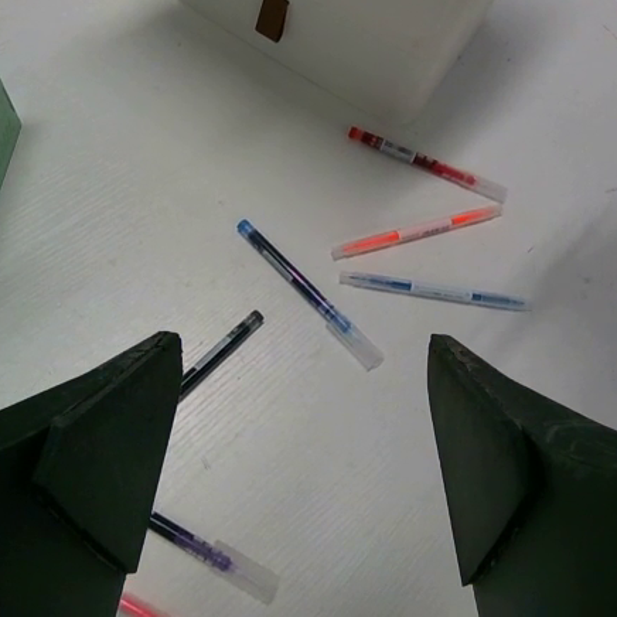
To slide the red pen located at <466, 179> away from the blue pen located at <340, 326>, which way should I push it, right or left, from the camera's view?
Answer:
right
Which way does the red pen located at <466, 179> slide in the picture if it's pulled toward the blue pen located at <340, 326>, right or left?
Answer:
left
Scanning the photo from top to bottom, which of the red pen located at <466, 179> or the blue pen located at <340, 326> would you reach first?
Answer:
the red pen
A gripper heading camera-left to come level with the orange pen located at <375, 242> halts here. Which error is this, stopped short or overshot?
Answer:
overshot
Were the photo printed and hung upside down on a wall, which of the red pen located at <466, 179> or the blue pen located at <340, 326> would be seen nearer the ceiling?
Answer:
the blue pen
